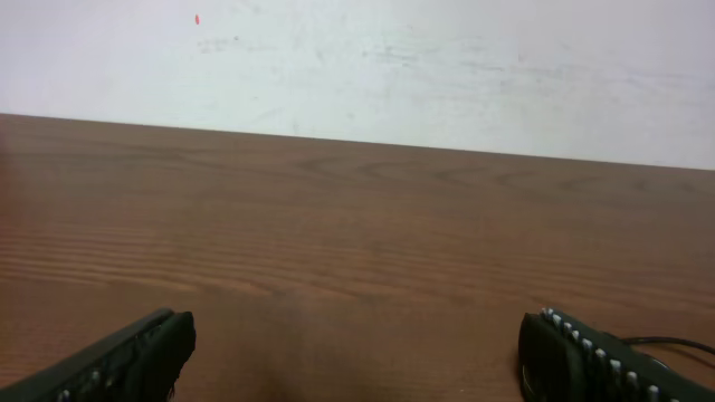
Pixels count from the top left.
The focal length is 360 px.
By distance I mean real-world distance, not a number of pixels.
distance the spot at pixel column 440, row 219 to the spot at pixel column 95, row 84 = 56 cm
the spot at pixel column 684, row 139 camera distance = 62 cm
lens-to-spot at pixel column 245, row 299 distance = 31 cm
Distance (the spot at pixel column 694, row 294, the spot at pixel column 245, row 299) = 45 cm
